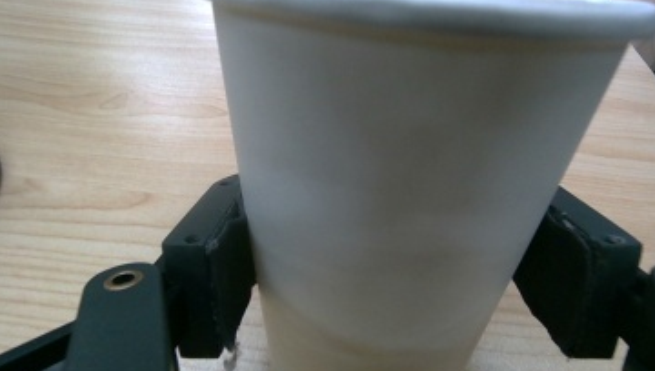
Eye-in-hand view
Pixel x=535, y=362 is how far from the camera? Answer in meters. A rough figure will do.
Roughly 0.12 m from the viewpoint.
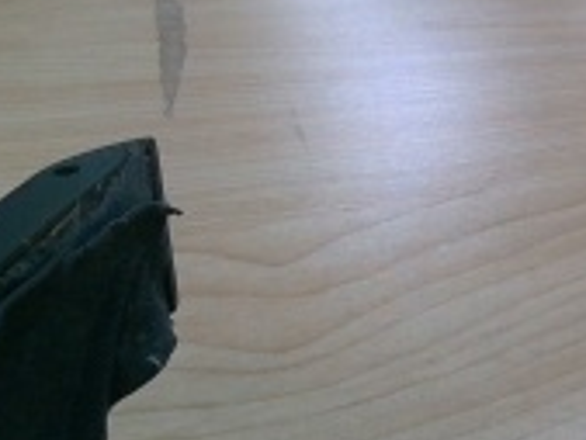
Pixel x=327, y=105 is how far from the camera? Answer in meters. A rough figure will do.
Roughly 0.23 m from the viewpoint.
